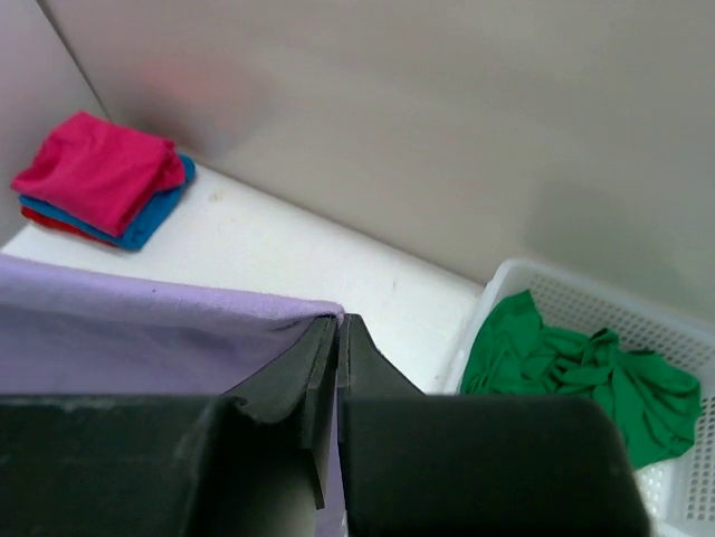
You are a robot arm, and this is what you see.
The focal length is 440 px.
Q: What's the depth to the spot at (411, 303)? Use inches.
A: Its depth is about 28.1 in.
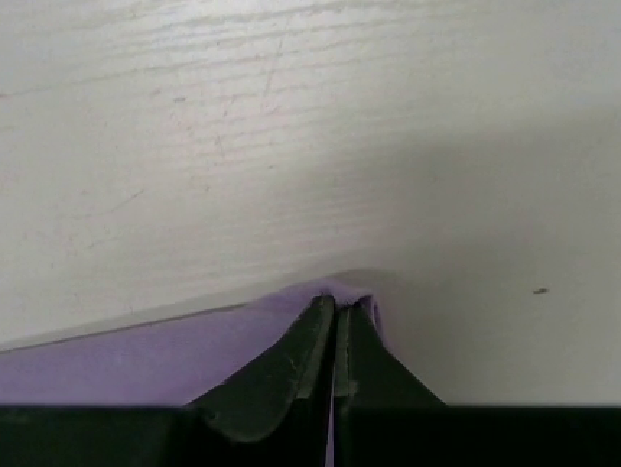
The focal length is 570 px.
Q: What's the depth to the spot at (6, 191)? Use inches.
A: Its depth is about 7.1 in.
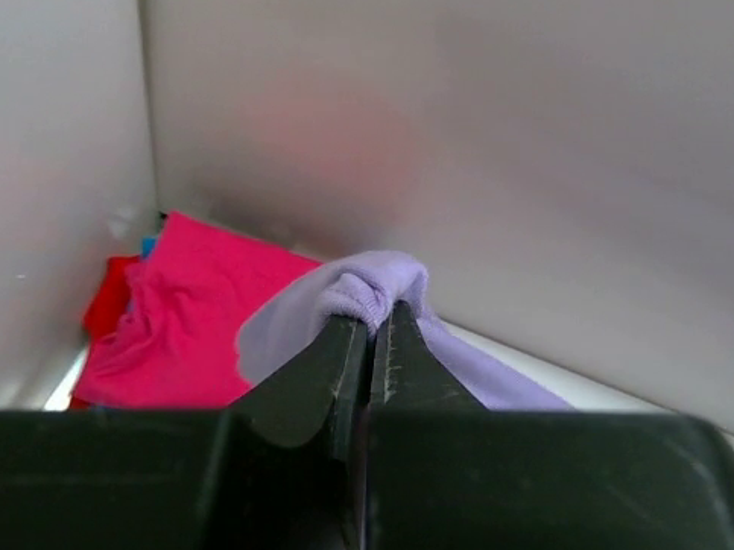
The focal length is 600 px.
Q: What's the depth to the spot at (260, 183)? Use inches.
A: Its depth is about 24.9 in.
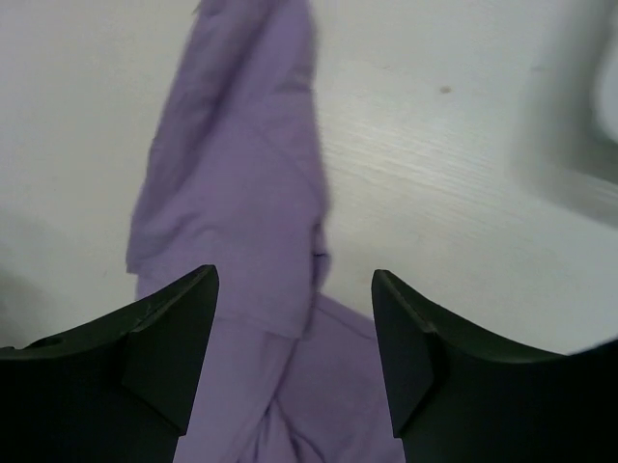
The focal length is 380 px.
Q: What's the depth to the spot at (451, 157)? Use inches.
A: Its depth is about 12.9 in.
